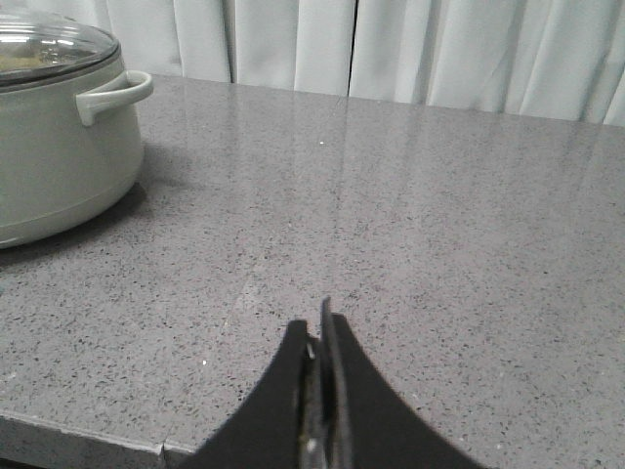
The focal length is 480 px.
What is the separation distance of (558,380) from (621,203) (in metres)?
0.296

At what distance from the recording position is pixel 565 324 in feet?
1.159

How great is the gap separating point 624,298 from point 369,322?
209 millimetres

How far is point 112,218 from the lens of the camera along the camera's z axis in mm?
442

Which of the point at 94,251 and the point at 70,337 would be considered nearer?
the point at 70,337

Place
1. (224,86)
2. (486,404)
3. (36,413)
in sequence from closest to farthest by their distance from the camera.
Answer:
(36,413)
(486,404)
(224,86)

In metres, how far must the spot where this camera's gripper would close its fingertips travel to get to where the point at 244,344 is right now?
0.216

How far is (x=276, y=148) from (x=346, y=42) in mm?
252

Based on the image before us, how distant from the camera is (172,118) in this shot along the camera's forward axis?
660 mm

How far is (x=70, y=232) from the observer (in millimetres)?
420

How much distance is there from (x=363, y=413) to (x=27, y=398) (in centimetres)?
27.7

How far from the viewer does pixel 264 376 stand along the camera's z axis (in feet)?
0.283

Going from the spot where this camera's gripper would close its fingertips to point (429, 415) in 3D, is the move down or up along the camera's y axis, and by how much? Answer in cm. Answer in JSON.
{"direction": "down", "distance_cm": 8.0}

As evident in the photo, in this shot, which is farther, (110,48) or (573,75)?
(573,75)

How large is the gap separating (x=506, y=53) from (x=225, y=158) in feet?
1.441

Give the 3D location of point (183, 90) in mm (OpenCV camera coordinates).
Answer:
(-199, -210, 763)

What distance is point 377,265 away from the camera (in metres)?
0.403

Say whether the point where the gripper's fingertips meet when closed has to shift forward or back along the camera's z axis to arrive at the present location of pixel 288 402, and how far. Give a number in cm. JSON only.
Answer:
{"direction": "back", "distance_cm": 3.9}

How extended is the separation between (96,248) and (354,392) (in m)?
0.371

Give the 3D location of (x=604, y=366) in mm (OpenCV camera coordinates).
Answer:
(196, 95, 321)

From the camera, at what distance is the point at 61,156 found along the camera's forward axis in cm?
36.6

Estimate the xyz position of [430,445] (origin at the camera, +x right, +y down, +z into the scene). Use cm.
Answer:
(1.6, 3.0, 6.5)

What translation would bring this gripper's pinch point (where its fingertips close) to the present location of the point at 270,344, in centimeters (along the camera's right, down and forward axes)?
(-2.9, 4.9, 20.6)

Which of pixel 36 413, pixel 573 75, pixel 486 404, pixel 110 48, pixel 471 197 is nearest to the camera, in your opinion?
pixel 36 413

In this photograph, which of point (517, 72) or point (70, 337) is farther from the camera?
point (517, 72)

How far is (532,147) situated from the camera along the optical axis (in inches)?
25.05

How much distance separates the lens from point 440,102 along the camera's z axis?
2.471 feet
